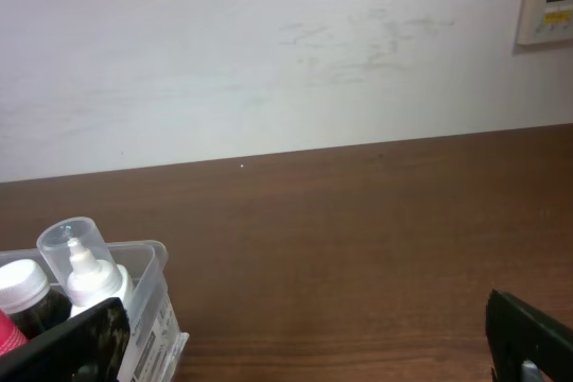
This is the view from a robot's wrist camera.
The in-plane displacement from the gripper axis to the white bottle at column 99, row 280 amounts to 12.0 cm to the left and 6.8 cm down.
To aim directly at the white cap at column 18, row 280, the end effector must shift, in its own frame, down.
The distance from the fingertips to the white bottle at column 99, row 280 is 16.8 cm.
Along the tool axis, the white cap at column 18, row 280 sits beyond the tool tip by 9.7 cm.
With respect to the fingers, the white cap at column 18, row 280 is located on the left.
